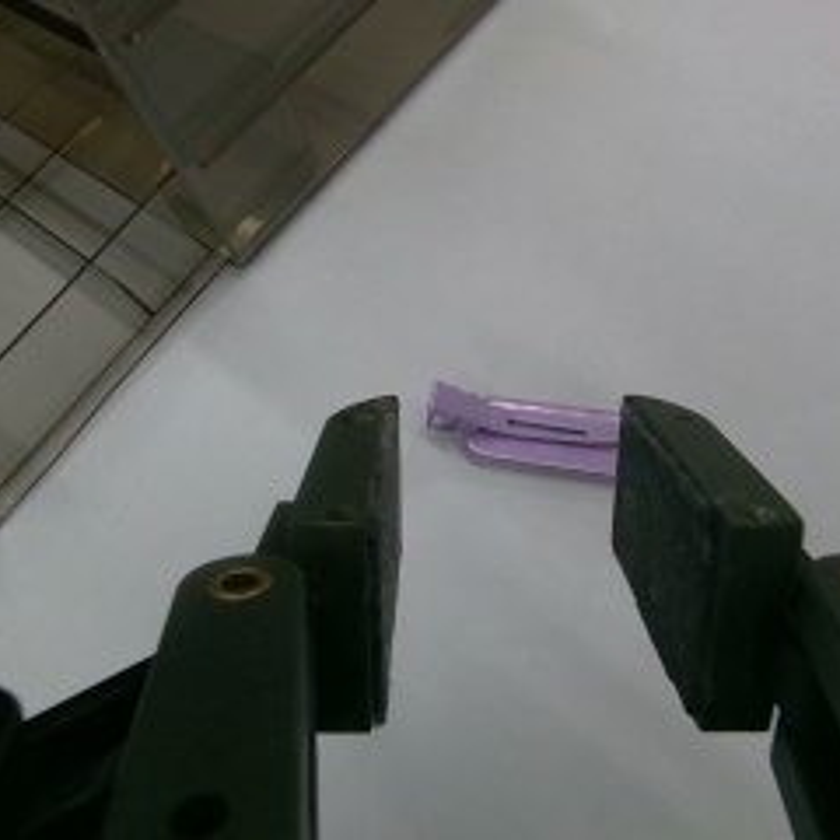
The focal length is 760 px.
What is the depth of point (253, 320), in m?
0.197
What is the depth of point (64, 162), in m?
0.230
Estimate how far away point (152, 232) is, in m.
0.214
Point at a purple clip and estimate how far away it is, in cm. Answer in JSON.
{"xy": [519, 432], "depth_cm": 17.1}
